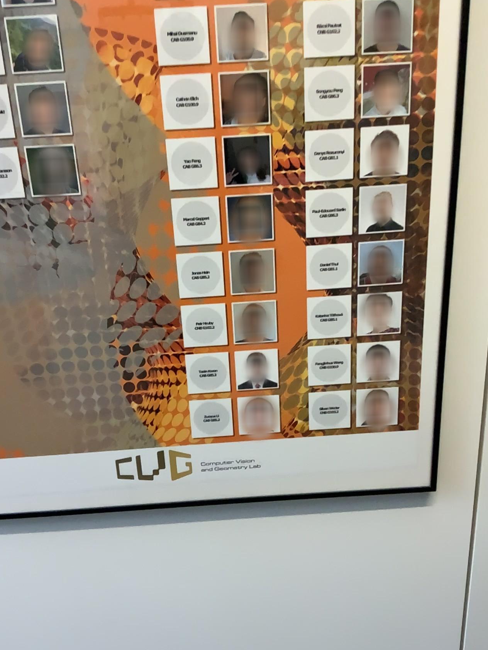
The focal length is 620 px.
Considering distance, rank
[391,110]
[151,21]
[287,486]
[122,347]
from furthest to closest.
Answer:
1. [287,486]
2. [122,347]
3. [391,110]
4. [151,21]

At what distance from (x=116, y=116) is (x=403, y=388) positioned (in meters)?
0.66

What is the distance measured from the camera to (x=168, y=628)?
4.20 ft

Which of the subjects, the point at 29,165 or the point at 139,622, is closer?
the point at 29,165

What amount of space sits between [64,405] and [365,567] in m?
0.68

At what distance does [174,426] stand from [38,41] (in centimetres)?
65

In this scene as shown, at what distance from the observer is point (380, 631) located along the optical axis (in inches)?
51.5

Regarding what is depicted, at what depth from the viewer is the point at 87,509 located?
116cm

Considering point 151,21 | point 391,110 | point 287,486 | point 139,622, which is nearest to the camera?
point 151,21

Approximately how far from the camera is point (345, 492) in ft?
3.86

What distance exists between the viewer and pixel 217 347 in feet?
3.47

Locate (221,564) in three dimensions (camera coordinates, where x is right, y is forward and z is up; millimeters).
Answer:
(-46, 1231, -478)

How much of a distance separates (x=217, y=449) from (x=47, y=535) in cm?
38

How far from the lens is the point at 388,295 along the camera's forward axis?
1.04m

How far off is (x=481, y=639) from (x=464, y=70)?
3.75 feet

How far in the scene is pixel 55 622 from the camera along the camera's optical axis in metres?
1.26

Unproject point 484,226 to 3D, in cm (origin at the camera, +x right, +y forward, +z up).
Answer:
(40, 103, 16)

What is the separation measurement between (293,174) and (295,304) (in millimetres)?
213

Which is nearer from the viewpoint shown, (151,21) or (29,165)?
(151,21)

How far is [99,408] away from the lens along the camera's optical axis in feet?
3.56

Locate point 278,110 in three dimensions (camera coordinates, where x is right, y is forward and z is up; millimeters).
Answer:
(53, 934, 325)

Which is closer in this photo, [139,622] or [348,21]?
[348,21]

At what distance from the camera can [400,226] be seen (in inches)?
39.6
